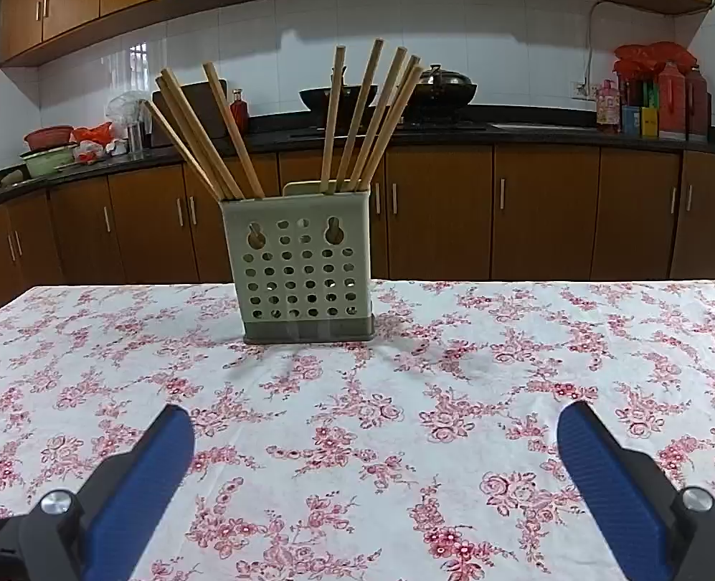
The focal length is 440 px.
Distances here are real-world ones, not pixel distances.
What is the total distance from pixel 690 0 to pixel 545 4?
72.3cm

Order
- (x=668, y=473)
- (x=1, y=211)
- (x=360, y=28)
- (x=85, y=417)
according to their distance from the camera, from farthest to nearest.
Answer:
(x=360, y=28) > (x=1, y=211) > (x=85, y=417) > (x=668, y=473)

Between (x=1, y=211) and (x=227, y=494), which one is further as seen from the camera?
(x=1, y=211)

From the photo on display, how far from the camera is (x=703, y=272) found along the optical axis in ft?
4.747

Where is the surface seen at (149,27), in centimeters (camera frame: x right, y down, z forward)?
(-109.0, -134.7, 179.5)

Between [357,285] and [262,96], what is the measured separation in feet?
5.944

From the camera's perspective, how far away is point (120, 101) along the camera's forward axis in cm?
187.4

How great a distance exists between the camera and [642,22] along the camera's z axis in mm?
1546

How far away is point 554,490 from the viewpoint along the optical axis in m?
0.222

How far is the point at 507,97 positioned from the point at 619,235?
0.822 meters

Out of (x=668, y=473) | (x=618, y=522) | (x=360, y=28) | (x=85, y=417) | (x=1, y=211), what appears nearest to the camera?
(x=618, y=522)

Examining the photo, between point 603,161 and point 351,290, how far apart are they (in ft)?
4.517

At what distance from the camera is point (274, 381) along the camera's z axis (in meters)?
0.352

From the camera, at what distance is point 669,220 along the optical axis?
1.389 meters

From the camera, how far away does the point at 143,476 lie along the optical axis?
86 millimetres

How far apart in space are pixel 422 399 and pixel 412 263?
4.159 ft

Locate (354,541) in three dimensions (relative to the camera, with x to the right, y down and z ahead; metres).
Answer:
(-0.003, 0.133, 0.206)

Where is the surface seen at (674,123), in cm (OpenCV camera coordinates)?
(133.0, -70.7, 140.8)

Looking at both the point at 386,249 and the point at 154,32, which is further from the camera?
the point at 154,32

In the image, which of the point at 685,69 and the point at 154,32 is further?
the point at 154,32

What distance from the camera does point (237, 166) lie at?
4.851 feet

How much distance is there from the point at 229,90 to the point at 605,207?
1.728 metres

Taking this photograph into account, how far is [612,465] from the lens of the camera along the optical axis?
81mm
